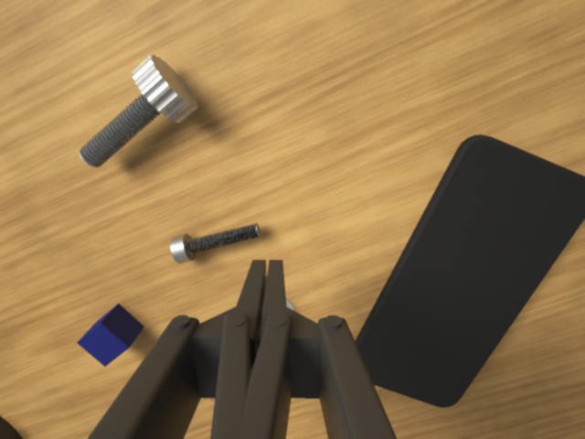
Can you tell if the block at (x=111, y=335) is closer to the camera than the surface at (x=213, y=59)?
nope

Depth to the bolt at (x=189, y=246), please.
19.3 cm

Tell me how far it is between the block at (x=111, y=335) and the phone at (x=469, y=269).
19.9 cm

What is the true 3D distance from the surface at (x=102, y=35) to the bolt at (x=189, y=246)?
11.0 cm

I'd like the distance from the camera to the phone at (x=469, y=269).
19.4 cm

Is the surface at (x=428, y=238) more in the foreground than the surface at (x=134, y=306)?
yep

